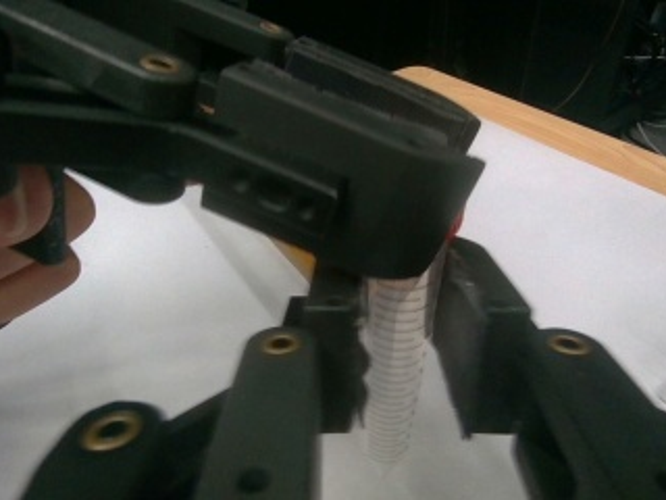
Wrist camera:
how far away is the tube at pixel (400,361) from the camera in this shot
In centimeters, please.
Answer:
The tube at pixel (400,361) sits about 10.9 cm away.
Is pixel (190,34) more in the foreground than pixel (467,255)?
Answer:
Yes.
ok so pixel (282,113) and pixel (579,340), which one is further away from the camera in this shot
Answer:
Looks like pixel (579,340).
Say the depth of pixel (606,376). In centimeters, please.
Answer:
7.3 cm from the camera.
